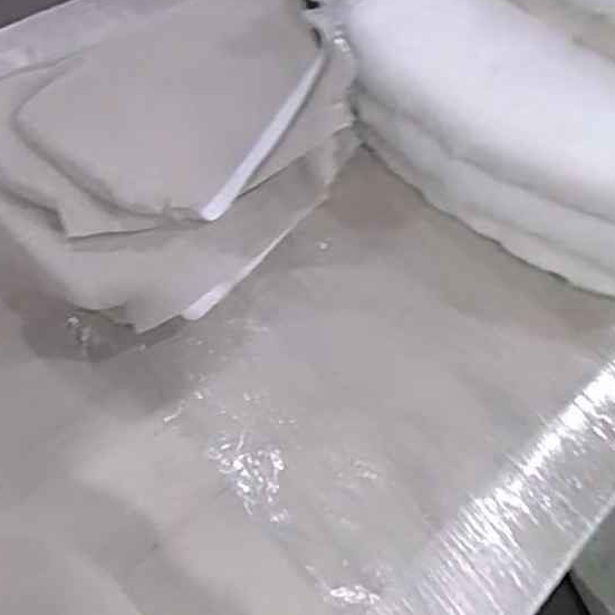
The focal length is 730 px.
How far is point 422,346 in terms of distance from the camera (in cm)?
81.8

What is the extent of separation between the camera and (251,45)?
85.6 cm

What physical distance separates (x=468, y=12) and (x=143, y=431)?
627 millimetres

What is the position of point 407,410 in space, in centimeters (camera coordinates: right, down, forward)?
(10.1, 10.6, 76.7)

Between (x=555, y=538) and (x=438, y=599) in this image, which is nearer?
(x=438, y=599)

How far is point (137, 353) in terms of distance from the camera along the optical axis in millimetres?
751

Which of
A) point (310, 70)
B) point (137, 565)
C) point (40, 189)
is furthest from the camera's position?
point (310, 70)

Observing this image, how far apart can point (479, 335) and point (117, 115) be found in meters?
0.470

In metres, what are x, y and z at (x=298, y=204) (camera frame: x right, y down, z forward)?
(-0.014, -0.121, 0.853)

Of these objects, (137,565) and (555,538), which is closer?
(137,565)

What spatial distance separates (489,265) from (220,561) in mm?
486

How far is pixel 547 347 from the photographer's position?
2.758 ft

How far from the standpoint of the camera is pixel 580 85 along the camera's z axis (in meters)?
0.849

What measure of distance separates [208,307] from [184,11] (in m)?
0.384

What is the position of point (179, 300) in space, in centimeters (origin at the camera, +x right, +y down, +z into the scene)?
(-13.8, -0.8, 75.7)

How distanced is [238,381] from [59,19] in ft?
2.144

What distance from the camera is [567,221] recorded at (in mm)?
830

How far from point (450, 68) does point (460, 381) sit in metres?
0.365

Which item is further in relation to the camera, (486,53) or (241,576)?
(486,53)

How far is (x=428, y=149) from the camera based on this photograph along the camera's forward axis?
899 millimetres

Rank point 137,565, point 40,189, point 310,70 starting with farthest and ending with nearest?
point 310,70
point 40,189
point 137,565

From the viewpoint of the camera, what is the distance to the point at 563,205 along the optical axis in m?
0.825

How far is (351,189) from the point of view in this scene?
3.034 feet
